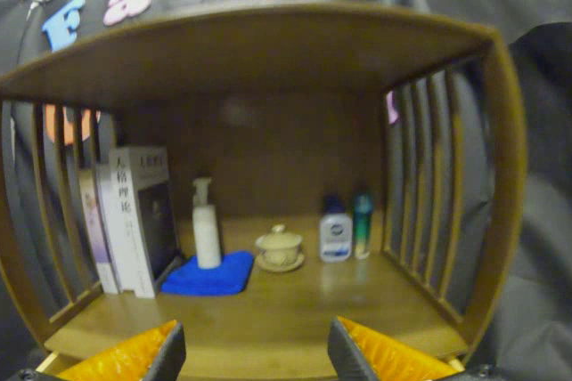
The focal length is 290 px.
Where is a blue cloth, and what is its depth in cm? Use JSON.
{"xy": [194, 280], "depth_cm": 44.2}
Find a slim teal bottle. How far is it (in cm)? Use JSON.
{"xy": [361, 207], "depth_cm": 50.6}
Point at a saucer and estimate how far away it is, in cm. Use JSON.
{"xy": [270, 267], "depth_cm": 49.5}
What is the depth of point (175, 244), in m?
0.539
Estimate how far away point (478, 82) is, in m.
0.625
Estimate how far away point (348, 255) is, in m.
0.522
